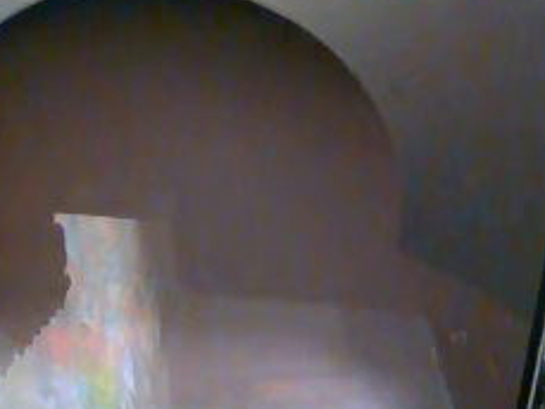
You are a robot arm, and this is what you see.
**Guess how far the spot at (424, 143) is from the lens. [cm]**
roughly 7.6 centimetres

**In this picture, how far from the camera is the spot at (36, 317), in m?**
roughly 0.083 metres

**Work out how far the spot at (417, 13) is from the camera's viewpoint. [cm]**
roughly 6.9 centimetres

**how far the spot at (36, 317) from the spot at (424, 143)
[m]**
roughly 0.044 metres

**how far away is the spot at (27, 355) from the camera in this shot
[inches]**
roughly 3.3 inches

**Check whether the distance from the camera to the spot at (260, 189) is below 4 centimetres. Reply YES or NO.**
NO

